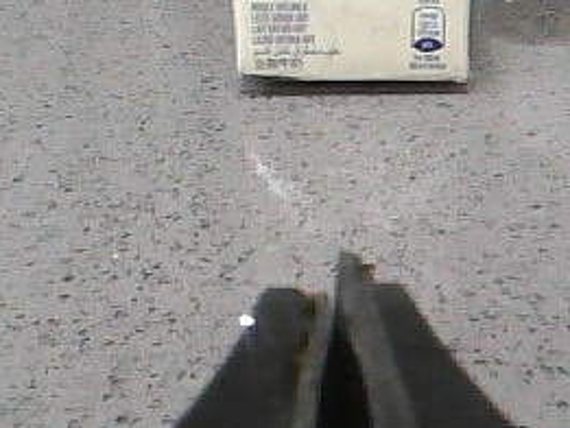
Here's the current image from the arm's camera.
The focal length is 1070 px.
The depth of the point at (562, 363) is 22.7 centimeters.
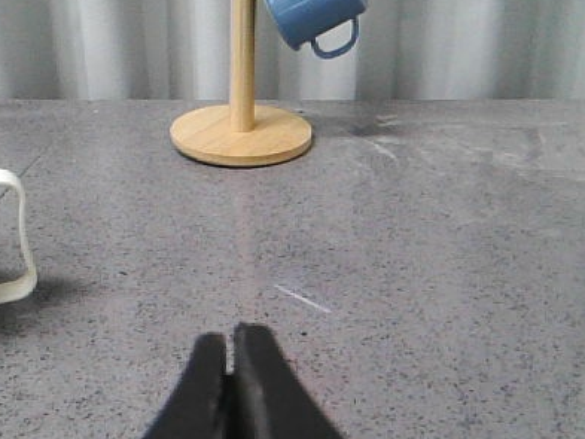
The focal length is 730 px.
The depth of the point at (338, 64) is 77.7 centimeters.
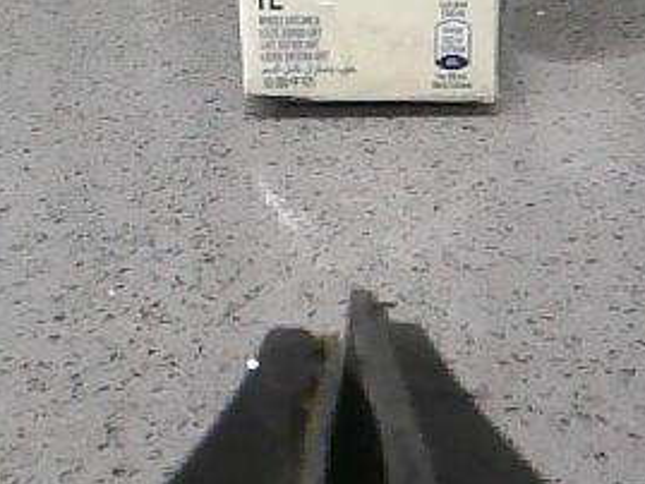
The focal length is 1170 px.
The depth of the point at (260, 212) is 30.0 centimeters.
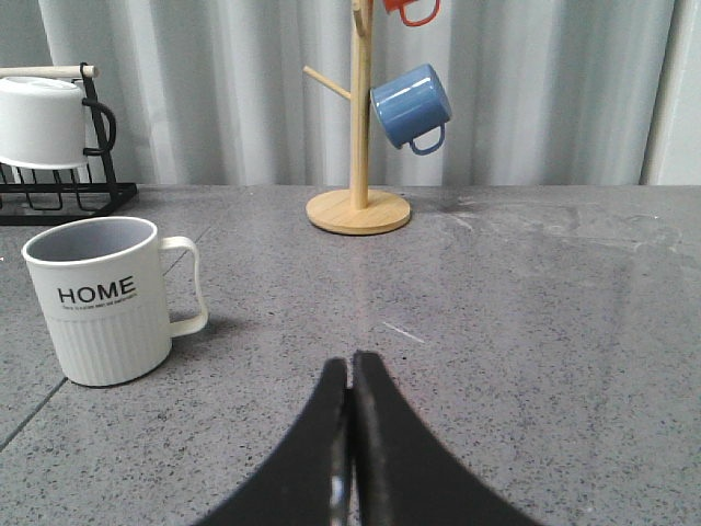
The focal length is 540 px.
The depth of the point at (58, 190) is 74.3 centimeters.
